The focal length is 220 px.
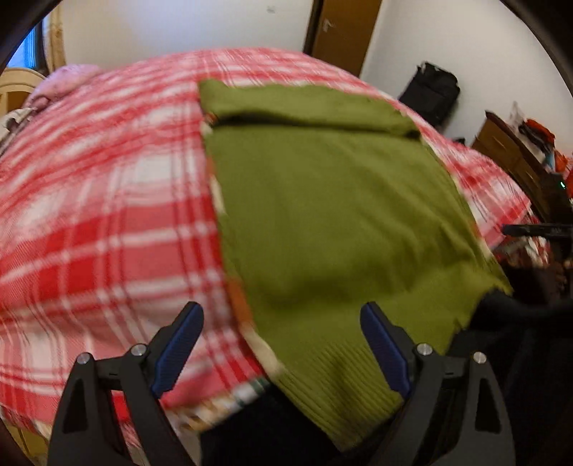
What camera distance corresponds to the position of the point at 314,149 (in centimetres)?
24.3

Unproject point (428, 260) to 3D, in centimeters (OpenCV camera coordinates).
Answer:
(17.0, 2.0, 21.4)

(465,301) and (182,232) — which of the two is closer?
(182,232)

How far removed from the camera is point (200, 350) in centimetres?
13.7

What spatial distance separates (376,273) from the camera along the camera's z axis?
190mm

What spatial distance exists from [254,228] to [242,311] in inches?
2.53

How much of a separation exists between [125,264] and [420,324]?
266 millimetres

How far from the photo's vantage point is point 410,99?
4.620 feet

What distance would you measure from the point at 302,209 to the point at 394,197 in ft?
0.393

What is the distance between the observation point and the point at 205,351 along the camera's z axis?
0.138 meters

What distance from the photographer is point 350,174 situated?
0.755 feet

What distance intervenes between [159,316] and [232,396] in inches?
3.12

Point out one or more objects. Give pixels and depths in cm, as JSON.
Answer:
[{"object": "olive-green knitted sweater", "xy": [330, 200], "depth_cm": 20.3}, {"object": "red-and-white plaid bed", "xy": [107, 200], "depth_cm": 15.4}]

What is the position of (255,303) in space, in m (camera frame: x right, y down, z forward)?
(-0.018, 0.043, 0.152)

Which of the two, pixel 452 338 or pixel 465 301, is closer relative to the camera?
pixel 452 338

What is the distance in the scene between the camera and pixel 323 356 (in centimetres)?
14.6

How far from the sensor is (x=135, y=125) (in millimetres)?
256

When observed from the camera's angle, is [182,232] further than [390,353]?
Yes
